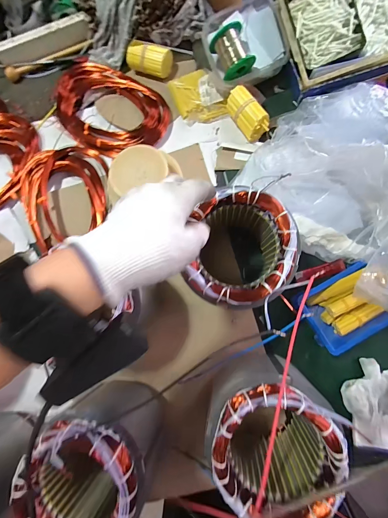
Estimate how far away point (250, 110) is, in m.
0.43
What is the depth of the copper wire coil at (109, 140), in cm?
49.0
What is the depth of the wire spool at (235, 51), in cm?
42.6
